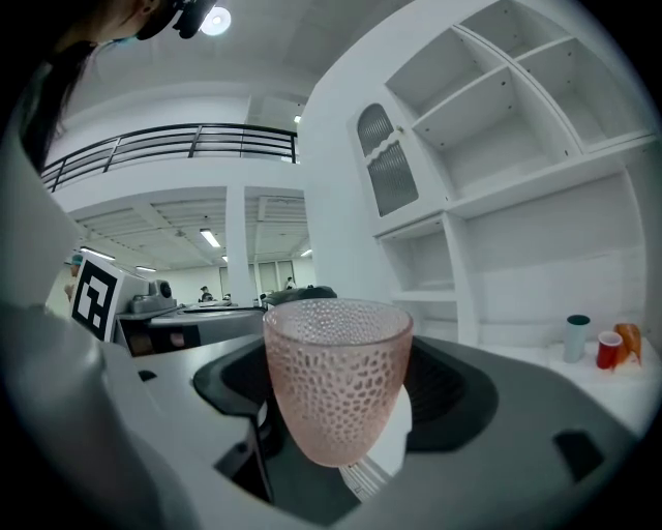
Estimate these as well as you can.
Depth estimate for the point at x=400, y=268, please. Measure in m. Tell me briefly.
Somewhere near 0.63 meters.
How much distance lies between the point at x=316, y=192 and the point at x=257, y=275, point to point (m)? Tell me briefly.
3.73 meters
i need the depth for the point at x=391, y=237
Measure in m. Tell me briefly.
Estimated at 0.58 meters.
Estimate depth: the point at x=316, y=192. Measure in m. Tell me briefly.
That's 1.65 meters.
Which of these is closer to the viewer: the point at x=283, y=162 or the point at x=257, y=275? Tell me briefly.
the point at x=283, y=162
Quick one: depth of the point at x=307, y=275 (m)? Tell me briefly.
Close to 4.91 meters.
Depth estimate for the point at x=300, y=120, please. Measure in m. Tell me briefly.
About 2.01 meters from the camera.
In three-dimensional space, how far apart are the point at x=391, y=237 and the point at x=307, y=275 (m)? Tell me briefly.
Estimated: 4.48 meters.
